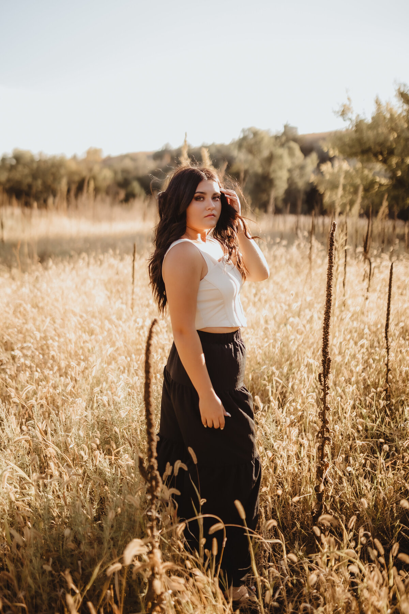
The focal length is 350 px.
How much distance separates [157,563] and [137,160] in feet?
118

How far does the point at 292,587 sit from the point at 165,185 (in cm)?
204

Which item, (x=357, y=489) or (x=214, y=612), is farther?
(x=357, y=489)

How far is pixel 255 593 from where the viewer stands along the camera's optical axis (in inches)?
59.7

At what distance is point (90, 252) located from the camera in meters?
7.64

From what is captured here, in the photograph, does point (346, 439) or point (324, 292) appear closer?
point (346, 439)

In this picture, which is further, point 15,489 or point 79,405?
point 79,405

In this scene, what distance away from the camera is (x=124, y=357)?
277 cm

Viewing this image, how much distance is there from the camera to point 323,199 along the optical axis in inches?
500

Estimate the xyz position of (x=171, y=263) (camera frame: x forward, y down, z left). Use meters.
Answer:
(1.45, -0.18, 0.13)

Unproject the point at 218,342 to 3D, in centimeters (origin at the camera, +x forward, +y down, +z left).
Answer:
(158, 16, -6)

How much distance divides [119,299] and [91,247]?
4705 mm

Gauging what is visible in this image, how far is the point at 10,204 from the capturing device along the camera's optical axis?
1994 centimetres

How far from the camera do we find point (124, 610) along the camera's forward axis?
125 centimetres

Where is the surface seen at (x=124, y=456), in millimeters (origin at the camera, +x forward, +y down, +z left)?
(1793, 767, 411)

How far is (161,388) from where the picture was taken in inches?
98.9

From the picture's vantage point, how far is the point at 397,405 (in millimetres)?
2383

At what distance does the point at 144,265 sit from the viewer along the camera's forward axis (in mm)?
5770

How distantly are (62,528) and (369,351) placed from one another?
2.53 metres

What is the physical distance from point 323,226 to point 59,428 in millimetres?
8761

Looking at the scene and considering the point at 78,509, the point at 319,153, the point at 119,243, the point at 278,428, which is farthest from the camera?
the point at 319,153

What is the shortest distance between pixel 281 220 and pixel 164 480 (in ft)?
46.1

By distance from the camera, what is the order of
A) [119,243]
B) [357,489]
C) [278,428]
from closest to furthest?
[357,489] → [278,428] → [119,243]
